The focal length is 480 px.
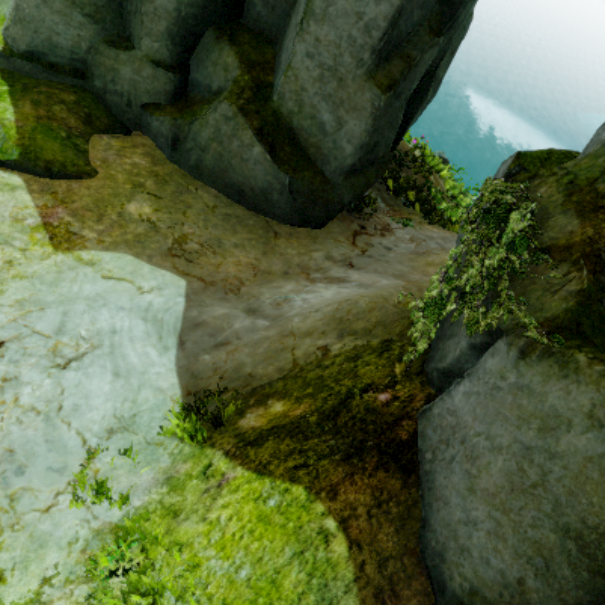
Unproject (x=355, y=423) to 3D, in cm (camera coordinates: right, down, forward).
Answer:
(57, 129, 525)

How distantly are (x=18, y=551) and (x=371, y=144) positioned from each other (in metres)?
8.69

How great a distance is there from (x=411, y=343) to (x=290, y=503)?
7.43 feet

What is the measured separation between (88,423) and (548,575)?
5.38m

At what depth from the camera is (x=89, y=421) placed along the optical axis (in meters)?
6.38

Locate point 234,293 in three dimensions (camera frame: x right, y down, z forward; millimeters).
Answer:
(-1180, -170, 8420)

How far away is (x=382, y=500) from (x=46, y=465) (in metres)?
3.99

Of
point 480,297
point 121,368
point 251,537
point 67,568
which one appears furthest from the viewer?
point 121,368

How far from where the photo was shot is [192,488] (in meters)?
5.66

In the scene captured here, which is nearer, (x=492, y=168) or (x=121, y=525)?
(x=121, y=525)

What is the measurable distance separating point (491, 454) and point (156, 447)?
4175 mm

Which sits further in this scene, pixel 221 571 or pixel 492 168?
pixel 492 168

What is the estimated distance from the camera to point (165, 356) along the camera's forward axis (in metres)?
7.25

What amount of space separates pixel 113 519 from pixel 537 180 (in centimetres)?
599

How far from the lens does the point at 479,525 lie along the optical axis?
3.99 meters

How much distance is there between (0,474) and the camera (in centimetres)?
559

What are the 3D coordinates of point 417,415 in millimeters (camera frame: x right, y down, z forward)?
(1178, 1153, 4994)

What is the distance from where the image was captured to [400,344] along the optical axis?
582cm

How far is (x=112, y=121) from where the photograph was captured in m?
10.7

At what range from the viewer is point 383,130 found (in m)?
9.84

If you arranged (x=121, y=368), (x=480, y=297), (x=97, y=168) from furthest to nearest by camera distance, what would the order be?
(x=97, y=168), (x=121, y=368), (x=480, y=297)

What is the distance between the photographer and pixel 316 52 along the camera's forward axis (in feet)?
30.2

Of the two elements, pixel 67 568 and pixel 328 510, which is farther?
pixel 67 568
